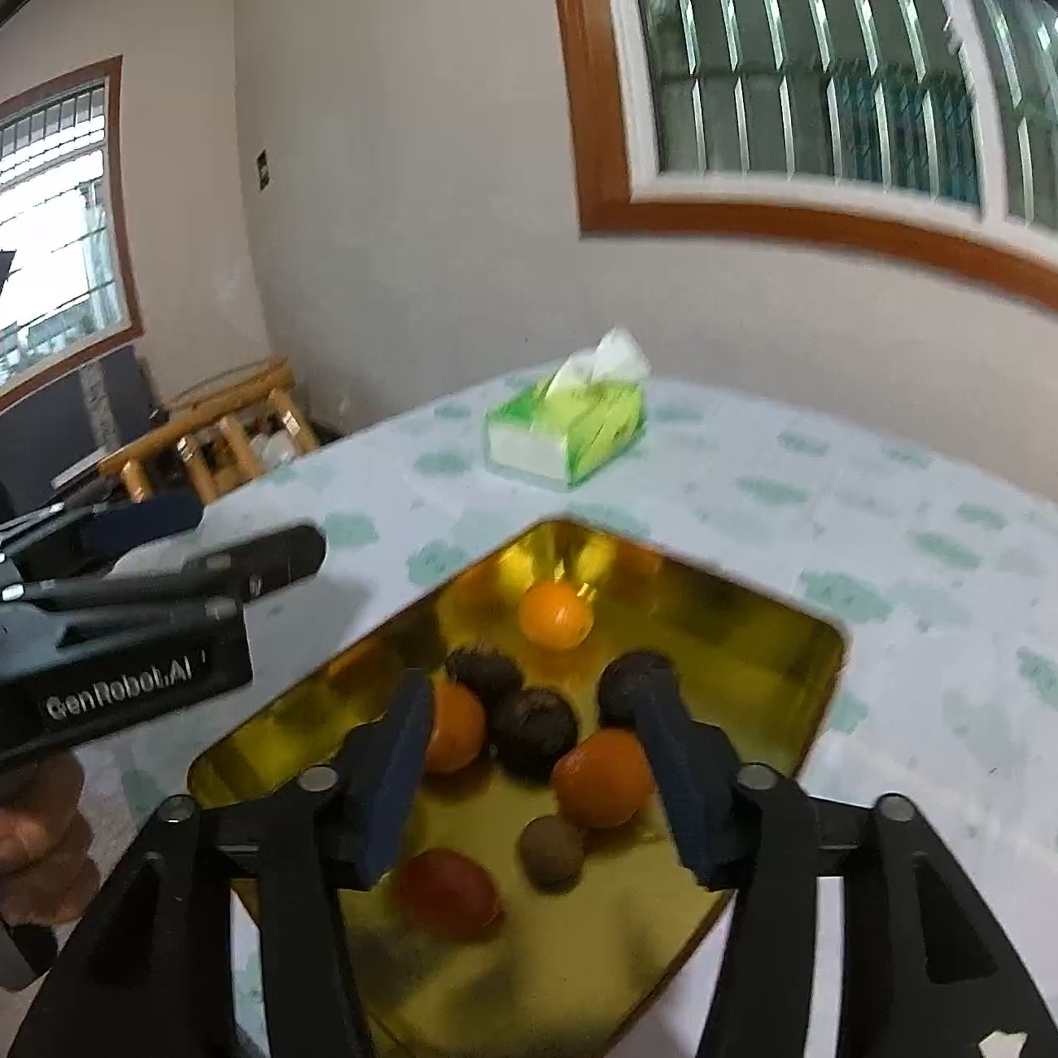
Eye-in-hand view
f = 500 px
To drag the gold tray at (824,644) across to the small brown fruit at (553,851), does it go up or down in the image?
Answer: Down
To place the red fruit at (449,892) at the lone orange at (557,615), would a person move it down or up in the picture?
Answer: Up
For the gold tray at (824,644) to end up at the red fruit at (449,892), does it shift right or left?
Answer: Left
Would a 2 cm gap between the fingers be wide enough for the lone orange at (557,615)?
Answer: No
